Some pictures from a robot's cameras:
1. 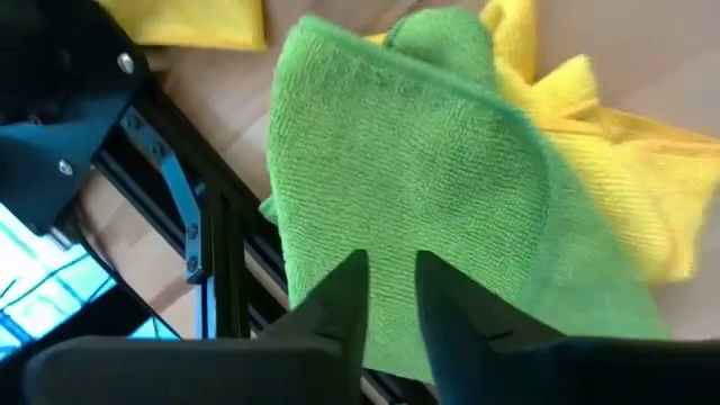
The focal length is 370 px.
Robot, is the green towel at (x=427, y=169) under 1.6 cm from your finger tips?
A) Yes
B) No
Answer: B)
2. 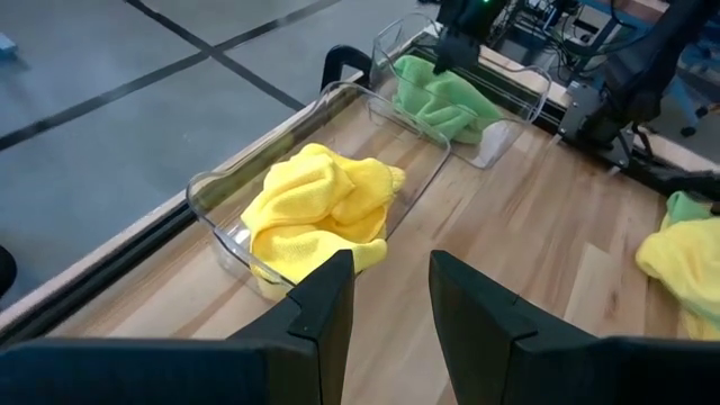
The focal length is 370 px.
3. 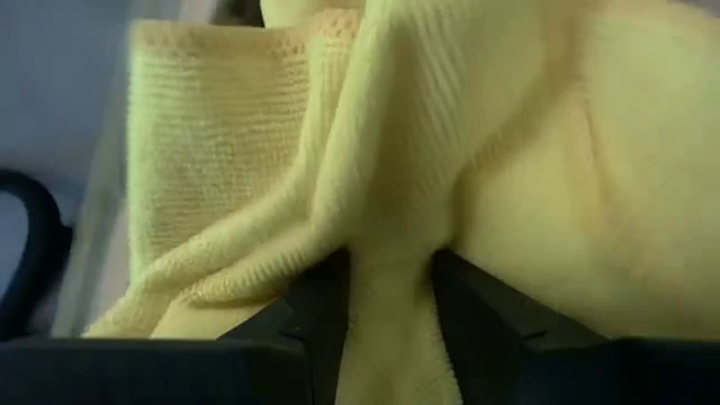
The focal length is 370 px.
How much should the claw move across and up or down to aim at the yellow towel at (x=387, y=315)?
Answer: 0.3 cm left / 0.7 cm down.
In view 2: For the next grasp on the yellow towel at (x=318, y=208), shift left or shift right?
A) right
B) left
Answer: B)
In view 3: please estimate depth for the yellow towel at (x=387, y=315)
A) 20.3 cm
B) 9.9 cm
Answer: B)
